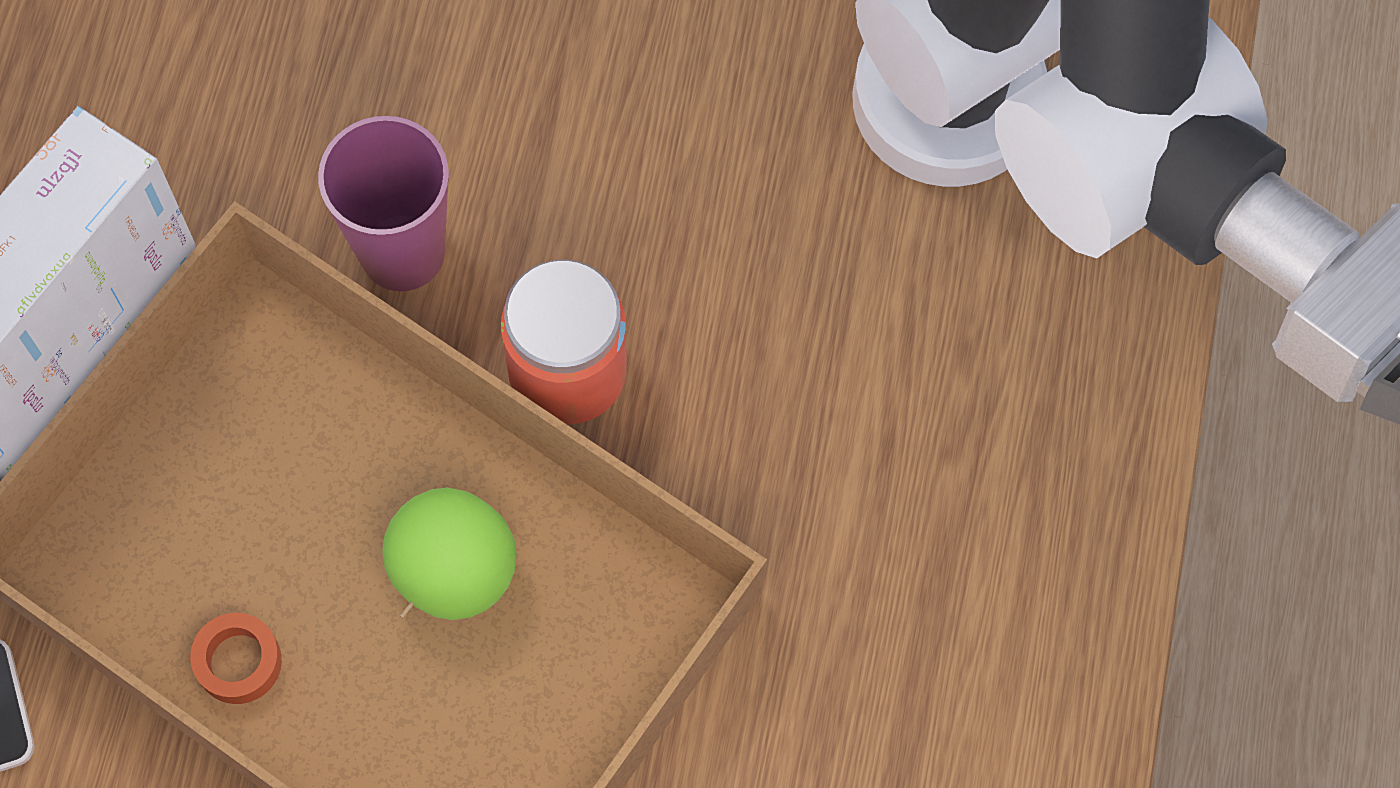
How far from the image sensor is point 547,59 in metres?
1.545

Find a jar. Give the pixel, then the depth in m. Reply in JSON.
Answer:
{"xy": [565, 339], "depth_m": 1.373}

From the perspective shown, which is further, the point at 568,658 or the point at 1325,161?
the point at 1325,161

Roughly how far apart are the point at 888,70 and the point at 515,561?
0.369 meters

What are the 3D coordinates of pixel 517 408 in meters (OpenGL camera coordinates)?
(-0.106, -0.008, -1.400)

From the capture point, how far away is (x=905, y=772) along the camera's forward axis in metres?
1.397

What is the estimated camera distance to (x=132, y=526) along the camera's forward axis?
56.43 inches

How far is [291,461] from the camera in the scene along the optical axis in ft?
4.753

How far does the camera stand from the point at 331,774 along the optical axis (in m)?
1.387

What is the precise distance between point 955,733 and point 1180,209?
0.380m

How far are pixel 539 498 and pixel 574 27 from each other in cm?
31.7

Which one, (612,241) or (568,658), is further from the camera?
(612,241)

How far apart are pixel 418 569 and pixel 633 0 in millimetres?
422

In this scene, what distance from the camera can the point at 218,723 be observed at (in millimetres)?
1395

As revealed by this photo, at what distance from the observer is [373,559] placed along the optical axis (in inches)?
56.29

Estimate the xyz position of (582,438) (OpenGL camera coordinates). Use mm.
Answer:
(-67, -25, -1382)

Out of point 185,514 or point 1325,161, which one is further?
point 1325,161

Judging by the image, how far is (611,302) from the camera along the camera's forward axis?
54.39 inches
